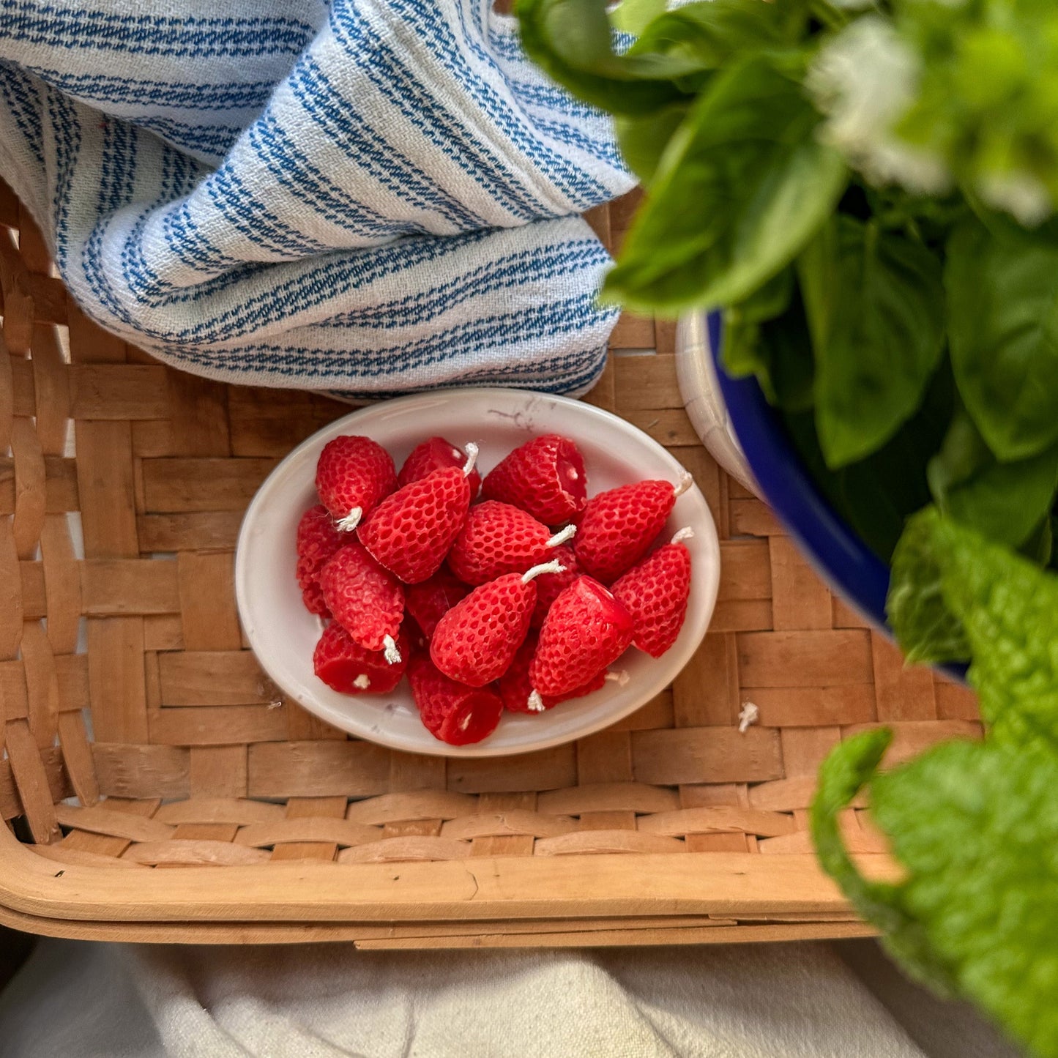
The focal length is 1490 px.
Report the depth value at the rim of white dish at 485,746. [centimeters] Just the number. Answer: 40.6
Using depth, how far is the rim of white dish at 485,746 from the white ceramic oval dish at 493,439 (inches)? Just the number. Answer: 3.4
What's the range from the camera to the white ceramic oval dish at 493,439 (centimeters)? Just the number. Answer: 42.4
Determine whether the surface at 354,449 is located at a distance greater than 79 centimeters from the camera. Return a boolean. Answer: false
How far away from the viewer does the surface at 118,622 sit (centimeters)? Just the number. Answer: 42.4
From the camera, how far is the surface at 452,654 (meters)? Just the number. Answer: 0.373
